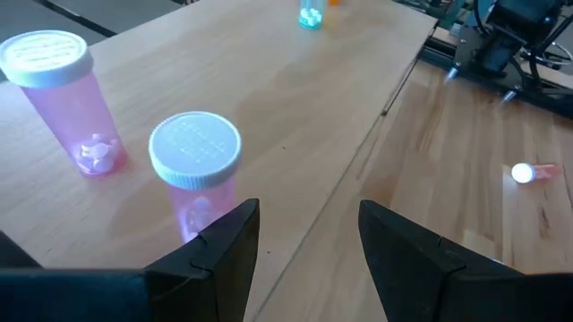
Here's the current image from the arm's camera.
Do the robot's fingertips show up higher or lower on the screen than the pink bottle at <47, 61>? The robot's fingertips are lower in the image.
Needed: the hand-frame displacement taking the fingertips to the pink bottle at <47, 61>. 4 inches left, 2 inches up and 0 inches forward, relative to the hand.
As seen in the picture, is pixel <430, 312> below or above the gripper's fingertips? In the picture, pixel <430, 312> is below the gripper's fingertips.
